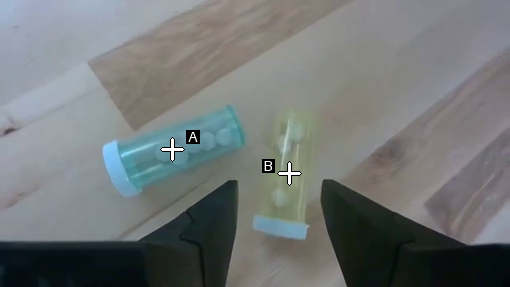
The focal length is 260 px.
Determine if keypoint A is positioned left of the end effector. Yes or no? Yes.
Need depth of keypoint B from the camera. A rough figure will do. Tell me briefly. From the viewpoint of this photo, keypoint B is 6 inches away.
